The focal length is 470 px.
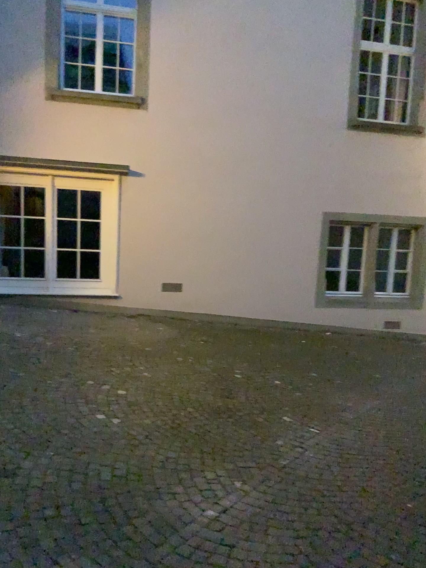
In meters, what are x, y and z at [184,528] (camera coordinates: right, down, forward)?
(-0.14, 1.28, 2.41)

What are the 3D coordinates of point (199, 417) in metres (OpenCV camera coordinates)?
(-0.10, 1.13, 3.82)

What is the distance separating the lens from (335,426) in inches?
156

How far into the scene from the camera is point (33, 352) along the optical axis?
468 centimetres

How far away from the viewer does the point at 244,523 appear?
2.49 meters

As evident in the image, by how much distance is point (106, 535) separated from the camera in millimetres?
2291

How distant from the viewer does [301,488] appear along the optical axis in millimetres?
2889

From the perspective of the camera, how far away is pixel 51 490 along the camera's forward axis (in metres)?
2.57

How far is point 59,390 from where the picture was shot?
390 centimetres

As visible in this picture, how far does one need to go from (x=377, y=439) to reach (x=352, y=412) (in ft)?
1.96

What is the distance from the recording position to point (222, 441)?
11.3 ft

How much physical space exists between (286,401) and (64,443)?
2172 mm

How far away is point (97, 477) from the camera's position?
275cm

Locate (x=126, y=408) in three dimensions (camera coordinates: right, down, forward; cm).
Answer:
(-68, 104, 375)

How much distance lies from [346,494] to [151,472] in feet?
3.88
